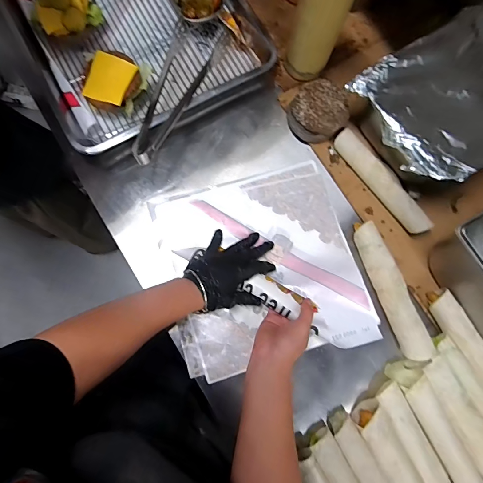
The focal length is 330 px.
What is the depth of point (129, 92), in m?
0.537
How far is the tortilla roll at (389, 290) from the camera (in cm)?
52.9
